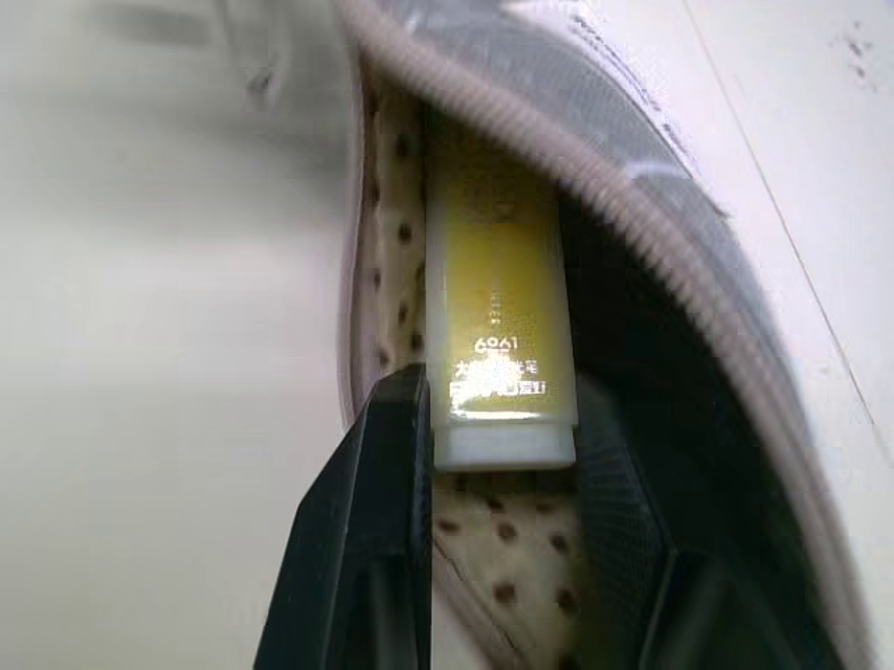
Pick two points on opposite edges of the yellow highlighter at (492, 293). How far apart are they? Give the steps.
Physical size ≈ 2.3 cm
Edge pixels: (426, 298), (565, 288)
Size in the image = √((565 - 426)² + (298 - 288)²) = 139 px
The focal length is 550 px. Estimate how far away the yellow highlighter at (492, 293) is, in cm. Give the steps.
Distance from the camera = focal length · physical size / size in the image = 550 · 2.3 / 139 = 9.1 cm
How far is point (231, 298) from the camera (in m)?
0.133
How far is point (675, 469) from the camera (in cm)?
6.5
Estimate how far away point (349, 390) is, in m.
0.118
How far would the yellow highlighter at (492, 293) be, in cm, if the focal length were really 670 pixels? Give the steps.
Distance from the camera = focal length · physical size / size in the image = 670 · 2.3 / 139 = 11.1 cm
